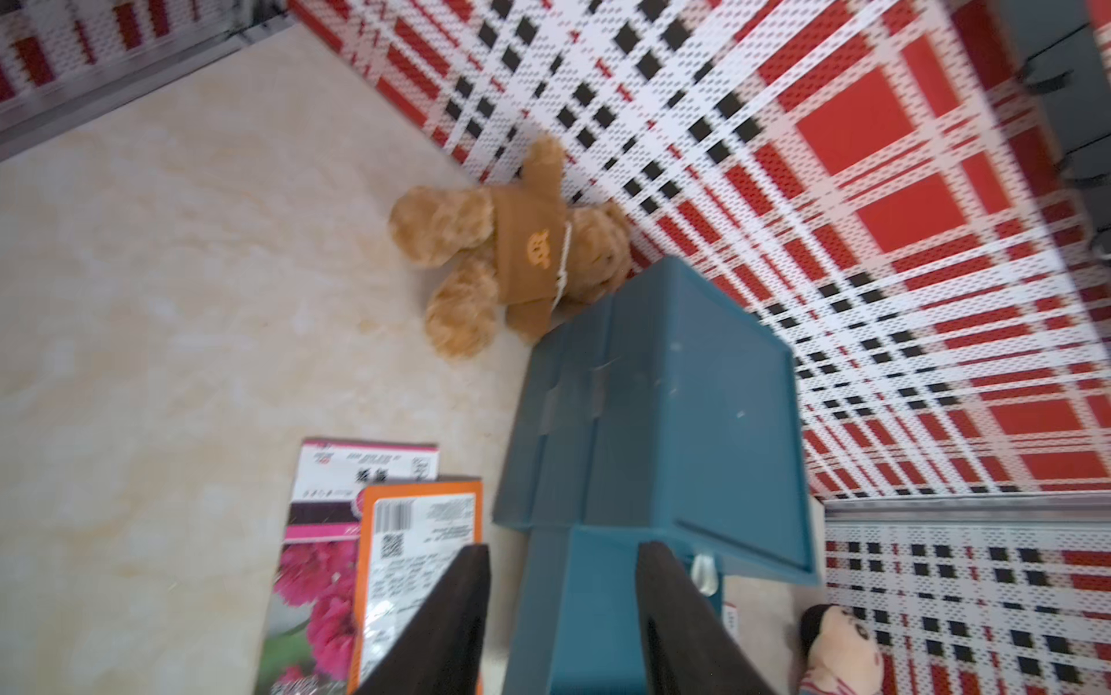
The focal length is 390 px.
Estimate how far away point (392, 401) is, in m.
0.374
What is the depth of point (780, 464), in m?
0.322
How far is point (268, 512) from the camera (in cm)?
29.9
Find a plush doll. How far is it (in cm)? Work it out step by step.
Position in the image: (538, 252)
Opposite edges: (490, 186), (548, 329)
Size in the image = √((548 - 490)² + (329 - 186)²) = 154 px
Actual size ≈ 16.1 cm
Depth = focal length · actual size / size in the image = 390 · 16.1 / 154 = 40.8 cm
